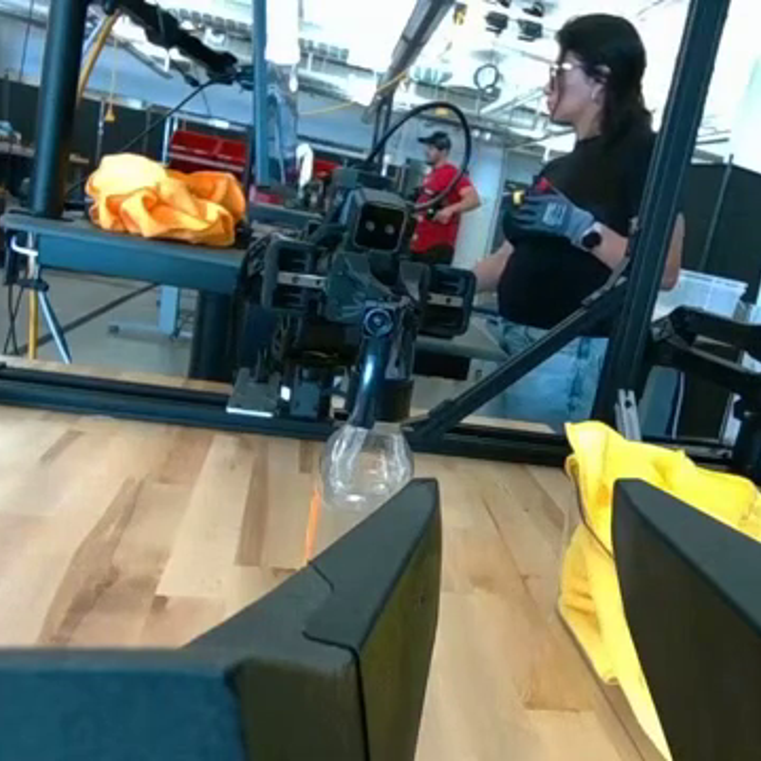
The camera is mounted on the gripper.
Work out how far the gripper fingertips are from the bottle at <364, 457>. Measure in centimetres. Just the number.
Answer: 21.7
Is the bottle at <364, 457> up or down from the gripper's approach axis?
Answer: down
